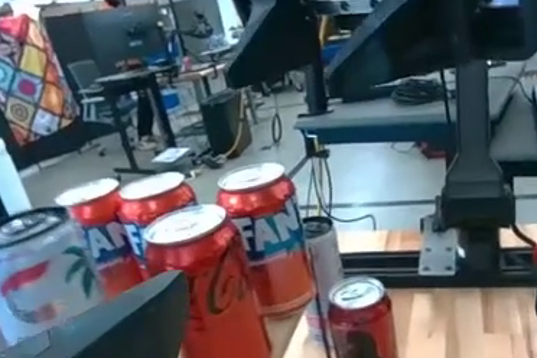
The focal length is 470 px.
Would the silver can at [31, 264] remain out of reach after the fingertips travel 4 inches straight toward it? Yes or no? Answer: Yes
What's the vertical direction in the image for the gripper to approach the dark red can at [361, 321]? Answer: Down
To get to the silver can at [31, 264], must the dark red can at [361, 321] move right or left in the picture? Answer: Left
Moving forward 5.4 inches, would the gripper's fingertips go farther than the dark red can at [361, 321]? Yes or no? Answer: No
